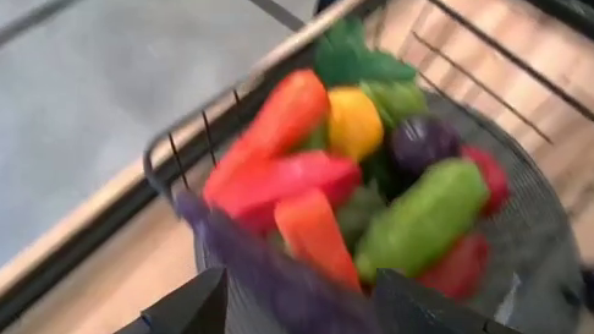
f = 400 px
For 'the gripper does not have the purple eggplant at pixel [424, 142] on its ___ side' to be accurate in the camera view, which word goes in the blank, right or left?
left

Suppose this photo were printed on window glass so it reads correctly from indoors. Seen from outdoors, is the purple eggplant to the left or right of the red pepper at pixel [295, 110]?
left

